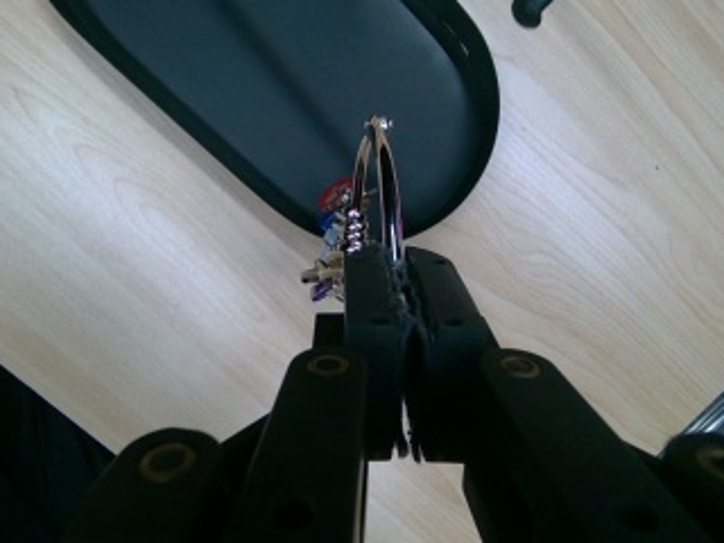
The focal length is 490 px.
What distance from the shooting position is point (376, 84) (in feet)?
0.988

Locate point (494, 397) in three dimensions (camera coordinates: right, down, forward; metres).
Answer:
(0.018, 0.017, 0.067)

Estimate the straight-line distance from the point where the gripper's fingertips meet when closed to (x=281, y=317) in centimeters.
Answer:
21.8

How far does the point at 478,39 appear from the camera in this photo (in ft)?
0.970

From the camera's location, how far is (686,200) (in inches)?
13.20

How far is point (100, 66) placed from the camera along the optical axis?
0.288m

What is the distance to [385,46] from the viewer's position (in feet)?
0.978

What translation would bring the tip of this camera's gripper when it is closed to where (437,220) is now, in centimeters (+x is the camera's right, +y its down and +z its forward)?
(4.1, -3.9, 20.0)

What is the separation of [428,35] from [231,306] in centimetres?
20.9

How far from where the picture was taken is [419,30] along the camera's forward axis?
0.298 m

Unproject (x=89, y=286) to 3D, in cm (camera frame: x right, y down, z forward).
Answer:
(-17.3, 0.9, 30.7)

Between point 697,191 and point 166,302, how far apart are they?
36.2 cm

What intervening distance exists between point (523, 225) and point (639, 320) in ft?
0.360

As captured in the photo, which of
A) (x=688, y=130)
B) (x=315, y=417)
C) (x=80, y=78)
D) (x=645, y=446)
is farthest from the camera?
(x=645, y=446)

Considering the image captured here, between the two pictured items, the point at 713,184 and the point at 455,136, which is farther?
the point at 713,184

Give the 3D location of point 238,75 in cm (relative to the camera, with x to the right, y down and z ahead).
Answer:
(-7.5, -11.8, 29.4)

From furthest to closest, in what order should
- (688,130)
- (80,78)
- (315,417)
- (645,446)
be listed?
(645,446)
(688,130)
(80,78)
(315,417)

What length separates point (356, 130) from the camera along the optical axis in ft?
0.999

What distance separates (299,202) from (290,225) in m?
0.016

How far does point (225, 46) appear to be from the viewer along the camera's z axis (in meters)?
0.291

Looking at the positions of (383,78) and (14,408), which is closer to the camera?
(383,78)

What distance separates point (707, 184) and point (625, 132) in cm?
7.0

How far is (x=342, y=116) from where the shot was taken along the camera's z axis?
303 millimetres

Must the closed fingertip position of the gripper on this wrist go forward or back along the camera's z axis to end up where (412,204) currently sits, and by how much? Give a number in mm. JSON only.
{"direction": "forward", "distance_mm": 202}

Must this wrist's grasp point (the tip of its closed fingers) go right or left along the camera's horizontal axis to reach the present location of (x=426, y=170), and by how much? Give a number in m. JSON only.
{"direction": "right", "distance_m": 0.034}

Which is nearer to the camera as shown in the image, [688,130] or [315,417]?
[315,417]

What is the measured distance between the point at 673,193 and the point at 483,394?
0.333 metres
